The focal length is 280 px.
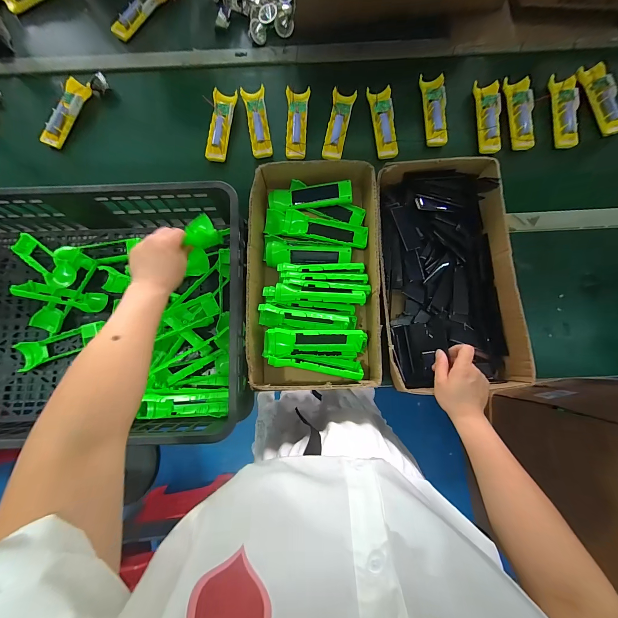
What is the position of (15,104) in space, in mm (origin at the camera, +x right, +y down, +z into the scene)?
(-743, -517, 719)

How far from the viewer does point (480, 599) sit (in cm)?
18.3

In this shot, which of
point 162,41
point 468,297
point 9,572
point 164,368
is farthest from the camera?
point 162,41

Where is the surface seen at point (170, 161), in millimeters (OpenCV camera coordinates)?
(-378, -403, 777)

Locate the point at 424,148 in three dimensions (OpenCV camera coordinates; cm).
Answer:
(27.1, -37.6, 66.5)

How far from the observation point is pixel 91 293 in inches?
22.48

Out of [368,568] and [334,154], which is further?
[334,154]

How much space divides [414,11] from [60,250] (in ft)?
3.210

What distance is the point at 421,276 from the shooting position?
1.802 feet

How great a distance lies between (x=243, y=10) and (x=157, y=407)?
0.936 m

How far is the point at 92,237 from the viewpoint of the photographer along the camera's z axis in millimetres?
601

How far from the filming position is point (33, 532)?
0.179 meters

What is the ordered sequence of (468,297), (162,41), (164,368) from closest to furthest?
(164,368) → (468,297) → (162,41)

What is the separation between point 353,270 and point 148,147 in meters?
0.649

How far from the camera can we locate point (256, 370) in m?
0.505

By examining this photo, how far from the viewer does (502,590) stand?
0.188 m

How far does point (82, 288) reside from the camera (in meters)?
0.554

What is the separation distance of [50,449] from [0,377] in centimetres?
49.2

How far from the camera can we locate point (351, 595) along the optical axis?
18.0 centimetres

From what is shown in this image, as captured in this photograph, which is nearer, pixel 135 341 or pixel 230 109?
pixel 135 341

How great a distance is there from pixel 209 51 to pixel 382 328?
787mm

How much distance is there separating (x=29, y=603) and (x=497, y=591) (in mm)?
279

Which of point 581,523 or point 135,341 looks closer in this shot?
point 135,341
